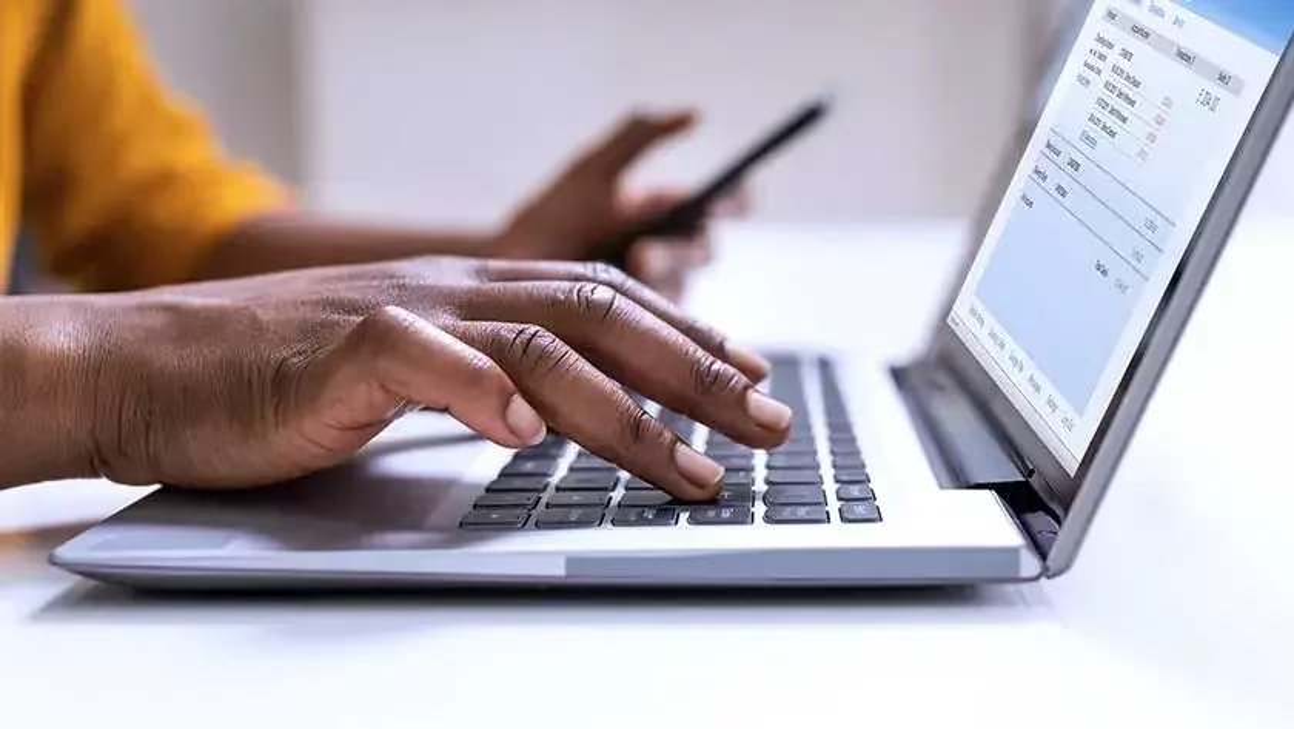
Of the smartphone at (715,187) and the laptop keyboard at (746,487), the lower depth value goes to the laptop keyboard.
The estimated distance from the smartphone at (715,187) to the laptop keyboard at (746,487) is 43 cm.
